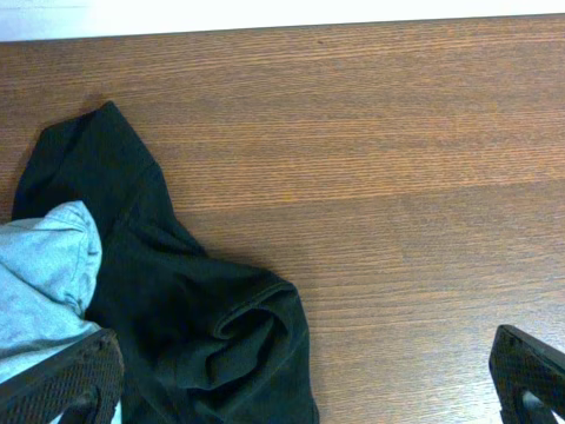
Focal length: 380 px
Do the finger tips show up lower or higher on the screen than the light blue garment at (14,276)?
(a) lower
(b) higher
(a) lower
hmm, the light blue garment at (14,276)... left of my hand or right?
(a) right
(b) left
(b) left
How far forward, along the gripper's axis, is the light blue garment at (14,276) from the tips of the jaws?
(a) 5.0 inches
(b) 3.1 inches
(a) 5.0 inches
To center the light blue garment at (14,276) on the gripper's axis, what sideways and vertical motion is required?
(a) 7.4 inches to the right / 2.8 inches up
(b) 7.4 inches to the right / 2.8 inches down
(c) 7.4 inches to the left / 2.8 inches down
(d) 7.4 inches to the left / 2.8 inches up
(c) 7.4 inches to the left / 2.8 inches down
